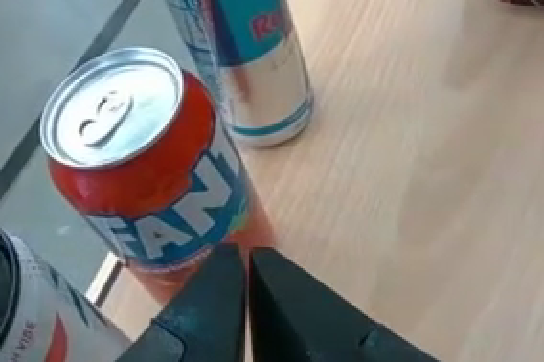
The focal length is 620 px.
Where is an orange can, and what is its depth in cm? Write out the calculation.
Position in the image: (144, 158)
Edge pixels: (82, 215), (213, 97)
Size in the image = √((213 - 82)² + (215 - 97)²) = 176 px
True size ≈ 6.1 cm
Distance from the camera = focal length × true size / size in the image = 620 × 6.1 / 176 = 21.5 cm
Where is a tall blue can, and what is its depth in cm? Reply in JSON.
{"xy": [230, 4], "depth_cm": 26.6}
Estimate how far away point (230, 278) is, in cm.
8.9
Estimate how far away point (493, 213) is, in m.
0.275
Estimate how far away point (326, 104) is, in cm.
34.4
